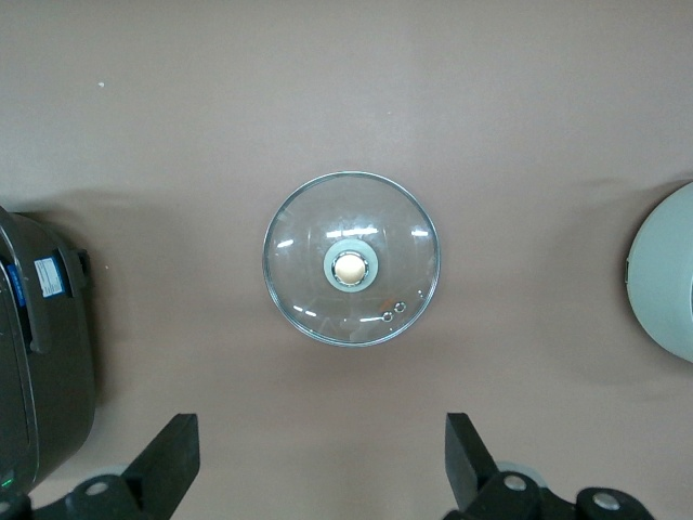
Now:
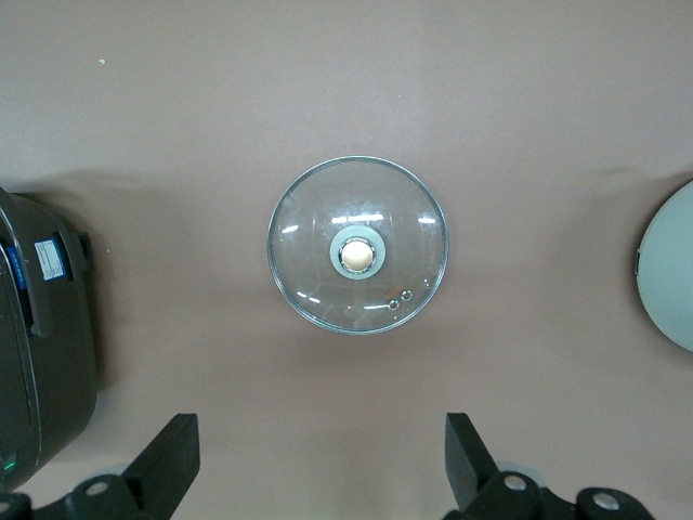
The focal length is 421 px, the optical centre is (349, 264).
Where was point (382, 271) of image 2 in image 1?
[376, 283]
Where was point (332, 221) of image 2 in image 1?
[326, 235]
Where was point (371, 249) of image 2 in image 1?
[364, 262]
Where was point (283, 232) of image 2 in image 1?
[278, 247]
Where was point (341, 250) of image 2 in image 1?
[334, 264]
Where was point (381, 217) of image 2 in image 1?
[374, 230]
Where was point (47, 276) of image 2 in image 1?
[46, 293]
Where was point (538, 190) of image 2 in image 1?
[527, 201]
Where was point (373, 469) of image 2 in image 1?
[370, 481]
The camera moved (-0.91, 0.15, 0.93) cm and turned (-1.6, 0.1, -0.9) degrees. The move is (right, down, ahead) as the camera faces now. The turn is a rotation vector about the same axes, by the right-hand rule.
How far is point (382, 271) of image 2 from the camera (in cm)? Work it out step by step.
Same point in image 1: (376, 283)
Lens distortion: small
Without the rotation = (376, 283) rotated by (1.6, -0.1, 0.9) degrees = (375, 272)
Parallax in x = 375 − 382 = -7 px, too small to triangulate
Depth by eye ≈ 56.4 cm
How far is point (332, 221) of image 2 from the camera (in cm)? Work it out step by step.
Same point in image 1: (326, 235)
Lens distortion: small
Without the rotation = (326, 235) rotated by (1.6, -0.1, 0.9) degrees = (326, 223)
Parallax in x = 326 − 332 = -6 px, too small to triangulate
Depth by eye ≈ 55.4 cm
